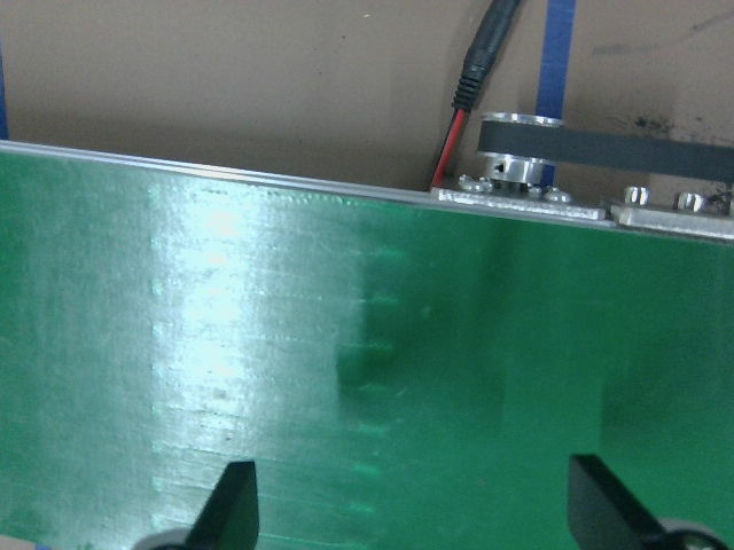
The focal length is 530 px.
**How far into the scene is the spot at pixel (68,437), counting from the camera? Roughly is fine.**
Somewhere near 19 cm.

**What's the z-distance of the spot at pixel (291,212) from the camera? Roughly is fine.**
About 16 cm.

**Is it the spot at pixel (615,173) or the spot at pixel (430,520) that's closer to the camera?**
The spot at pixel (430,520) is closest.

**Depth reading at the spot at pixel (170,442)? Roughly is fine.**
I'd say 18 cm.

